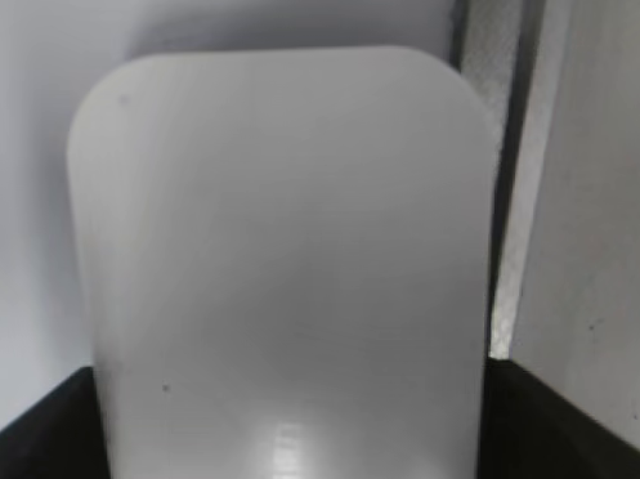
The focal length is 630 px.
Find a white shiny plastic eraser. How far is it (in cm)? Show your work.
Position in the image: (282, 334)
Endpoints: (93, 326), (483, 326)
Size in pixels = 483 - 93 = 390 px
Physical size: about 6.0 cm
Distance = focal length * physical size / size in pixels = 630 * 6.0 / 390 = 9.7 cm
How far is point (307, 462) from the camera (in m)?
0.103
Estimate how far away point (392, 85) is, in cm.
8.6
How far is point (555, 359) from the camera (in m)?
0.143
